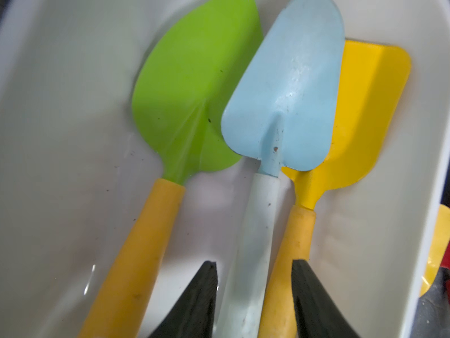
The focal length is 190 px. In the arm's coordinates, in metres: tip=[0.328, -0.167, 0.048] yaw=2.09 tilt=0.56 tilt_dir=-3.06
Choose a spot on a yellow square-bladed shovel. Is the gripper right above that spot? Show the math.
Yellow square-bladed shovel: at (368, 117)
Where the gripper would land: (247, 264)
Gap right in the image ≈ 0.077 m
Gap up in the image ≈ 0.078 m
Image right, in the arm's axes = (cos(yaw), sin(yaw)) = (cos(2.09), sin(2.09)) = (-0.496, 0.868)
Image up, in the arm's axes = (-sin(yaw), cos(yaw)) = (-0.868, -0.496)
Move = gap right × image right + gap up × image up = 0.077 × (-0.496, 0.868) + 0.078 × (-0.868, -0.496) = (-0.106, 0.028) m
New position = tip + move = (0.328, -0.167) + (-0.106, 0.028) = (0.222, -0.139) m
Distance to move = √((-0.106)² + 0.028²) = 0.110 m
Lined up (within 0.02 m)? 0.110 ≥ 0.02, so no
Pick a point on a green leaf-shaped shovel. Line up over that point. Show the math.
Green leaf-shaped shovel: at (194, 97)
Where the gripper would land: (247, 264)
Gap right in the image ≈ -0.029 m
Gap up in the image ≈ 0.088 m
Image right, in the arm's axes = (cos(yaw), sin(yaw)) = (cos(2.09), sin(2.09)) = (-0.496, 0.868)
Image up, in the arm's axes = (-sin(yaw), cos(yaw)) = (-0.868, -0.496)
Move = gap right × image right + gap up × image up = -0.029 × (-0.496, 0.868) + 0.088 × (-0.868, -0.496) = (-0.062, -0.069) m
New position = tip + move = (0.328, -0.167) + (-0.062, -0.069) = (0.266, -0.236) m
Distance to move = √((-0.062)² + (-0.069)²) = 0.093 m
Lined up already (within 0.02 m)? 0.093 ≥ 0.02, so no
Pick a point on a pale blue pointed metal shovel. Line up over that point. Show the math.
Pale blue pointed metal shovel: at (286, 97)
Where the gripper would land: (247, 264)
Gap right in the image ≈ 0.023 m
Gap up in the image ≈ 0.087 m
Image right, in the arm's axes = (cos(yaw), sin(yaw)) = (cos(2.09), sin(2.09)) = (-0.496, 0.868)
Image up, in the arm's axes = (-sin(yaw), cos(yaw)) = (-0.868, -0.496)
Move = gap right × image right + gap up × image up = 0.023 × (-0.496, 0.868) + 0.087 × (-0.868, -0.496) = (-0.087, -0.023) m
New position = tip + move = (0.328, -0.167) + (-0.087, -0.023) = (0.241, -0.190) m
Distance to move = √((-0.087)² + (-0.023)²) = 0.090 m
Lined up already (within 0.02 m)? 0.090 ≥ 0.02, so no
